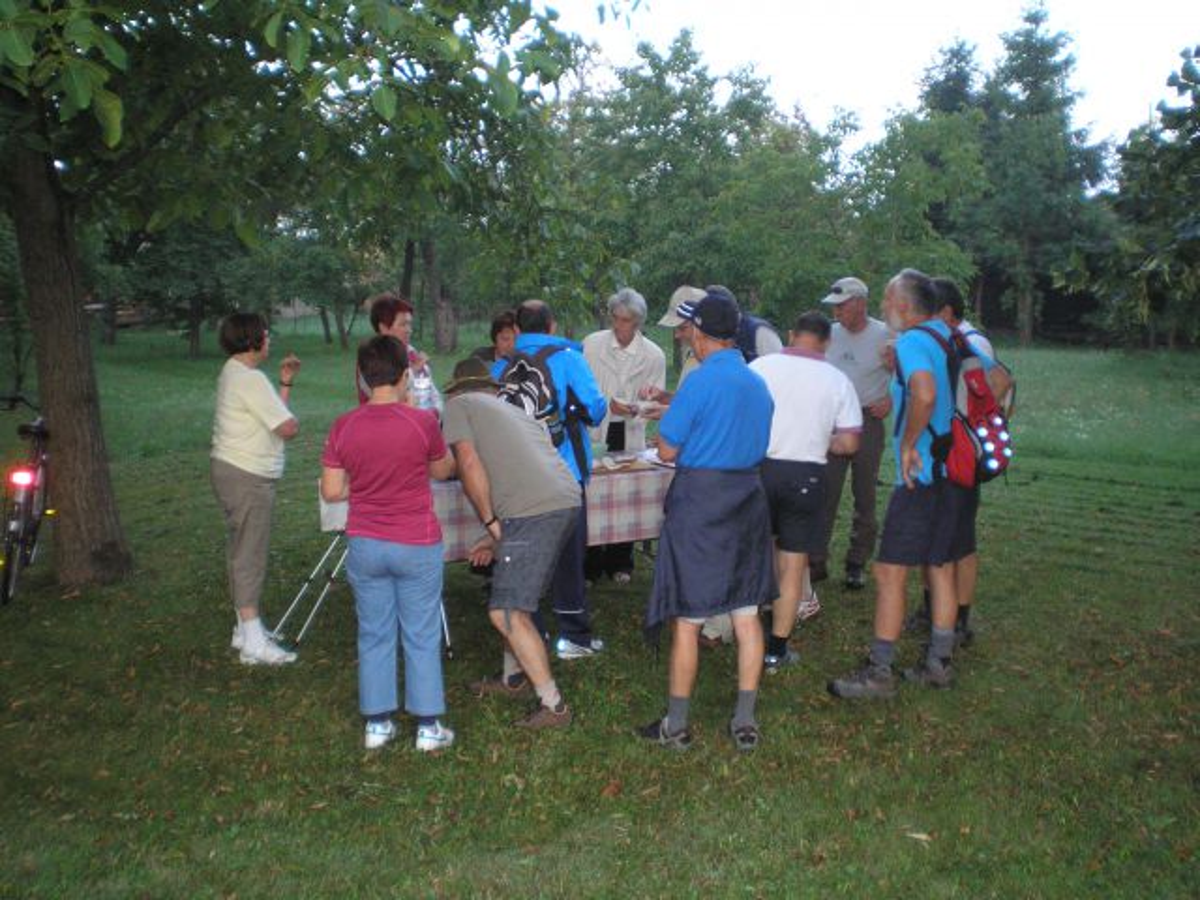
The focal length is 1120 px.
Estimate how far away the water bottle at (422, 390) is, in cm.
645.3
